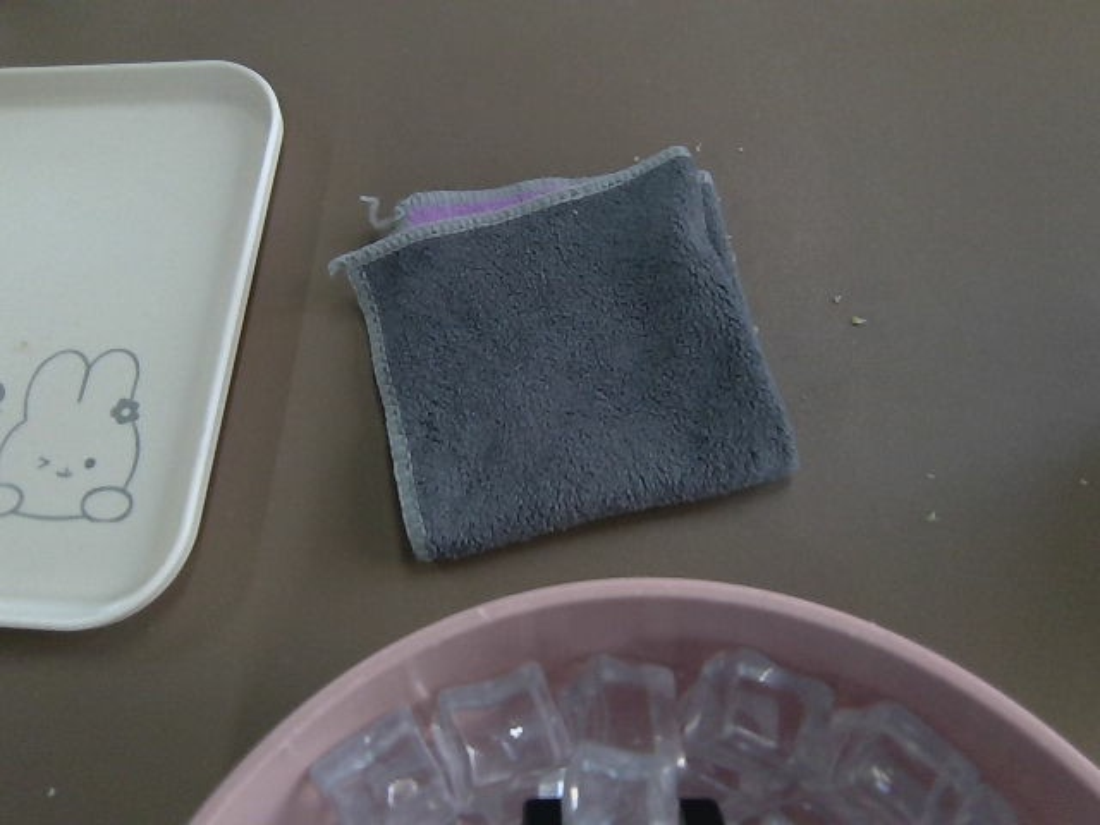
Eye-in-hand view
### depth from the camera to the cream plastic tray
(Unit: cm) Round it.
Around 32cm.

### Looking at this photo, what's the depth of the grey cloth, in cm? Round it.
It's about 26cm away.

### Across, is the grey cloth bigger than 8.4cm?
yes

